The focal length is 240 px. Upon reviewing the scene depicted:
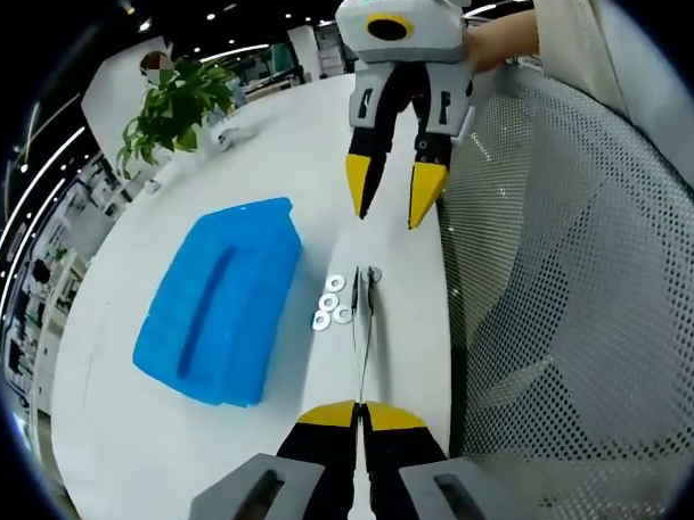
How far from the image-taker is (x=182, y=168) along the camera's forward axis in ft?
2.080

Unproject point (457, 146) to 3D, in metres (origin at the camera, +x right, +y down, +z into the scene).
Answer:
(0.071, -0.078, 0.135)

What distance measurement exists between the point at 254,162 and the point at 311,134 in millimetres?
127

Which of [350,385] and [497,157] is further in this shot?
[497,157]

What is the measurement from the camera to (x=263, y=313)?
162 millimetres

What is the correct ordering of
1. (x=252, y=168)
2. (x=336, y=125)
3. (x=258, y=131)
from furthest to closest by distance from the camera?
(x=258, y=131) → (x=336, y=125) → (x=252, y=168)

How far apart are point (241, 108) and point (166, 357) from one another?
1.624 metres

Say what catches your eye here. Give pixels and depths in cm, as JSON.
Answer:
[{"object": "washers", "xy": [329, 304], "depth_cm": 18.5}, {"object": "blue container", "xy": [219, 297], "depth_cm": 21.4}, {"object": "tweezers", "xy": [370, 302], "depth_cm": 17.8}]

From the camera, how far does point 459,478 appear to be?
0.038 meters

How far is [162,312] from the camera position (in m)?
0.167

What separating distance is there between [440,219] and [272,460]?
0.242 metres

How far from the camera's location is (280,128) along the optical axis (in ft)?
1.797

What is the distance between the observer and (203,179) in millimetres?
471

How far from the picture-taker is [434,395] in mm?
125

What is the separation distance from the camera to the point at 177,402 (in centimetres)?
15.3

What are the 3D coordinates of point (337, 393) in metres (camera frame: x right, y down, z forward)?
(-0.007, 0.087, 0.140)

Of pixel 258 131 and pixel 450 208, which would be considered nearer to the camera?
pixel 450 208
